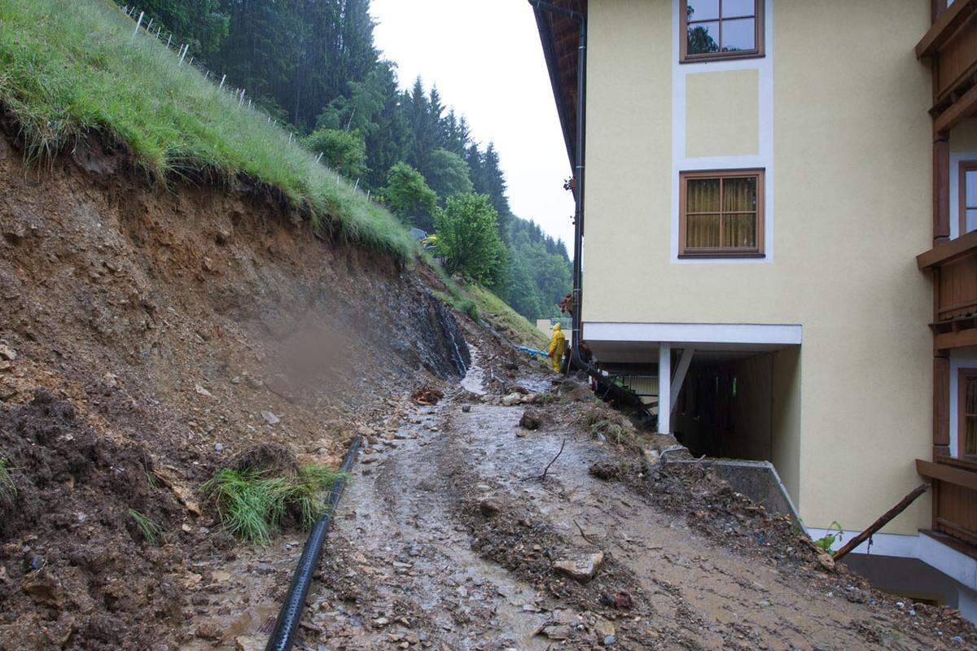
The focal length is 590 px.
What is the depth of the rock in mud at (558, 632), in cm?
349.2
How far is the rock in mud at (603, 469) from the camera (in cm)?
601.6
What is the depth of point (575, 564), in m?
4.086
